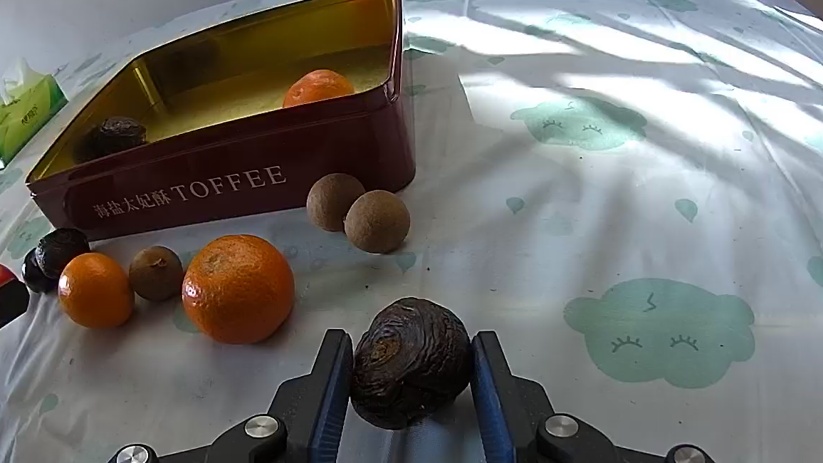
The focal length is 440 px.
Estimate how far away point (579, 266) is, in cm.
15.1
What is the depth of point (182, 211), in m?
0.200
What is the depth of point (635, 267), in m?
0.146
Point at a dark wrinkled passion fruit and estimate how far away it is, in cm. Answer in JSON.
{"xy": [415, 357], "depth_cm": 10.8}
